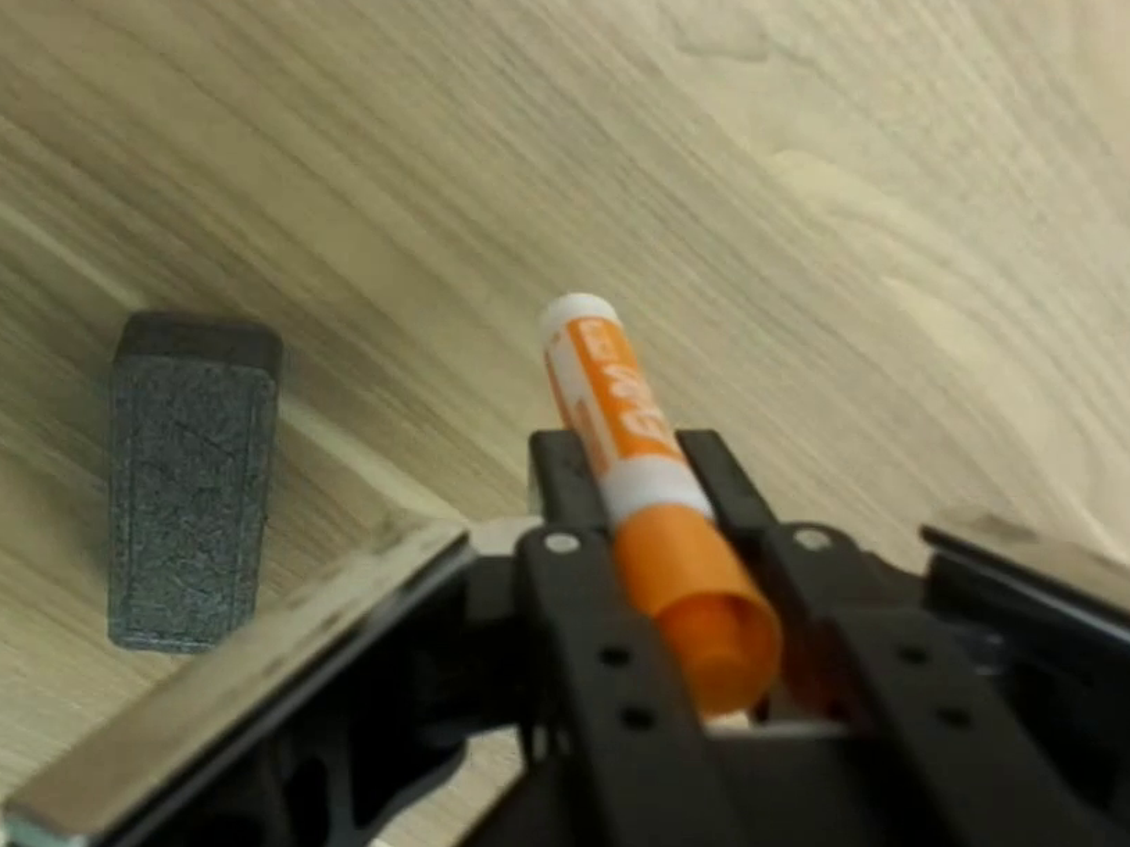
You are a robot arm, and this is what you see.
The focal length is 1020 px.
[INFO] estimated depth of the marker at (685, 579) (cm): 12.4
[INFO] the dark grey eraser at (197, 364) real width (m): 0.051
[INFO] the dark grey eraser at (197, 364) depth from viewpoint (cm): 31.4
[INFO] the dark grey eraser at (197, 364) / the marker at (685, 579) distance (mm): 222
